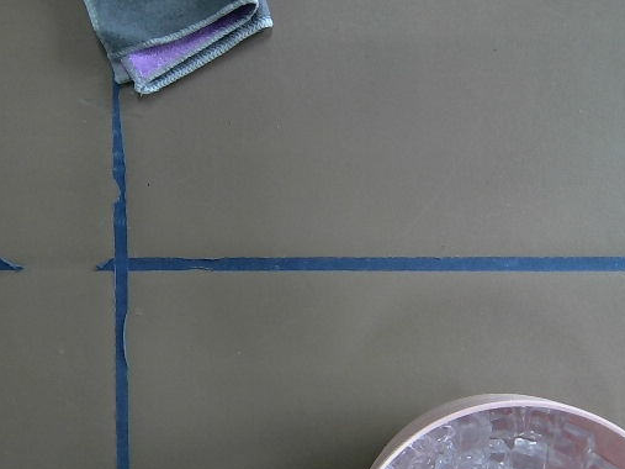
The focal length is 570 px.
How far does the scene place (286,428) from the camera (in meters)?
0.41

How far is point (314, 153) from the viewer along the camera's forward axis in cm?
40.9

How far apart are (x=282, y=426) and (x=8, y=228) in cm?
24.9

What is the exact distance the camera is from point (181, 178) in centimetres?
41.3

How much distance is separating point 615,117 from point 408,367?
0.746 feet

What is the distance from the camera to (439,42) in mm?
402

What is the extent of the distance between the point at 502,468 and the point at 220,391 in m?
0.20

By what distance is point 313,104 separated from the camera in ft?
1.34

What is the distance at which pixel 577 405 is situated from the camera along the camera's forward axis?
40.6cm

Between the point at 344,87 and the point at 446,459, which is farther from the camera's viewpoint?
the point at 344,87

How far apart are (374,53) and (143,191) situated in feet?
0.63

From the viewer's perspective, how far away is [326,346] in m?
0.41

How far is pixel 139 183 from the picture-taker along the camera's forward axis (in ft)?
1.36

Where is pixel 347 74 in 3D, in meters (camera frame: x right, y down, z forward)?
(0.024, -0.113, 0.406)

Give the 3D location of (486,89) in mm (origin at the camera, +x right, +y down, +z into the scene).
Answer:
(122, -102, 402)

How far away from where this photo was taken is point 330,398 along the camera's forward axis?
413 millimetres

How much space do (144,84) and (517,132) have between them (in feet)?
0.86

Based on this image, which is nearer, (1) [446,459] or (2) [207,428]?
(1) [446,459]

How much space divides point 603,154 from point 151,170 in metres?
0.32

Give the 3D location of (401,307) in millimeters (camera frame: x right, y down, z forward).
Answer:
(64, 53, 409)
